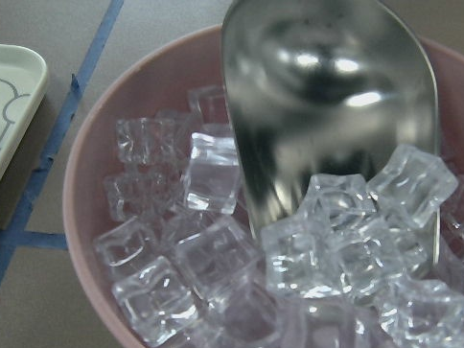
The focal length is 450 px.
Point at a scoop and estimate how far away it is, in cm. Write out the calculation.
Pixel: (329, 79)
Endpoints: (231, 121), (434, 81)
Size in pixels = sqrt((434 - 231)**2 + (121 - 81)**2) = 207 px
Actual size ~ 9.5 cm
Distance from the camera = focal length * actual size / size in pixels = 450 * 9.5 / 207 = 20.7 cm
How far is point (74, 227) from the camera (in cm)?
14.7
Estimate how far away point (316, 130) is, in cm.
20.1
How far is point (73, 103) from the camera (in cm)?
31.1
